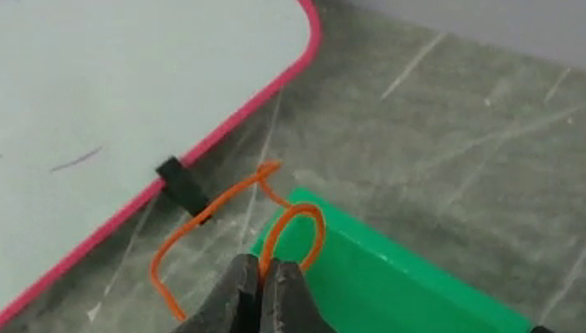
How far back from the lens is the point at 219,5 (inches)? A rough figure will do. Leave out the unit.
15

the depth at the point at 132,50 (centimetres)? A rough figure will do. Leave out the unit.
38

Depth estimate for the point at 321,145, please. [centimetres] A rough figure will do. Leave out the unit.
43

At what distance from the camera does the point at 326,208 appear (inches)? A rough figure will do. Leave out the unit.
13

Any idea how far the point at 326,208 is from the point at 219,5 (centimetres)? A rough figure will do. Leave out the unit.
14

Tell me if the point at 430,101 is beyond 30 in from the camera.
No

